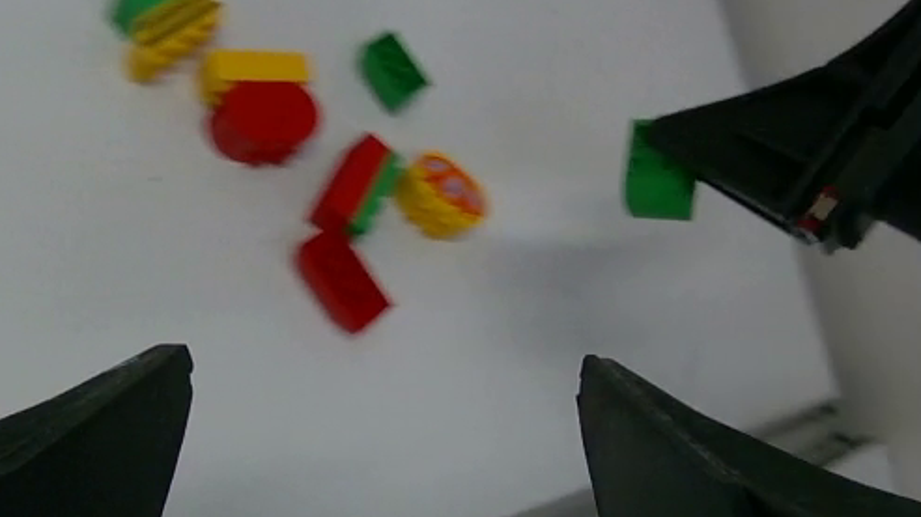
Suppose the yellow brick seen at (225,66) got nudged directly toward the green lego brick seen at (391,73). Would it move to the right or left in the image?
A) right
B) left
Answer: A)
A tray lid slides in from the camera's right side. Which is hidden last: the yellow brick seen at (225,66) or the green lego brick seen at (391,73)?
A) the yellow brick
B) the green lego brick
Answer: A)
